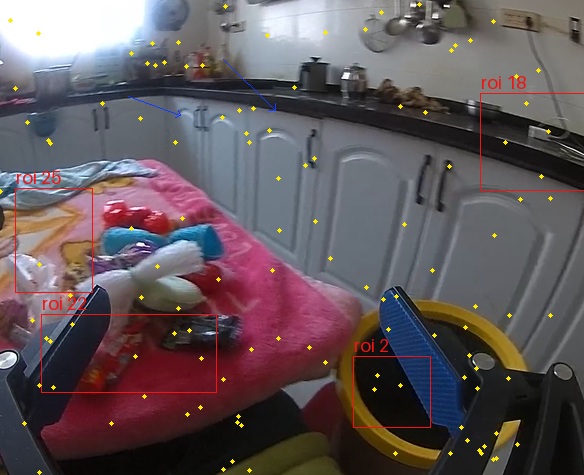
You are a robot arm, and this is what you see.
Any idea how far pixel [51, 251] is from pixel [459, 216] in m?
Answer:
0.851
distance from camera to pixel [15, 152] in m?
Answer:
1.243
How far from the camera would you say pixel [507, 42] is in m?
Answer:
0.877
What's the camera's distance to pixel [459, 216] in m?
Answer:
0.738
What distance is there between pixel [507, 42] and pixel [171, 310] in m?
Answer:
1.340
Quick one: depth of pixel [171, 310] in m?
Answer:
0.326
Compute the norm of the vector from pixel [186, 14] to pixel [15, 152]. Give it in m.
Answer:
1.647
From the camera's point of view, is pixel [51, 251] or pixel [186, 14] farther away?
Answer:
pixel [186, 14]
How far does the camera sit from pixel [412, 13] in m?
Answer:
1.098
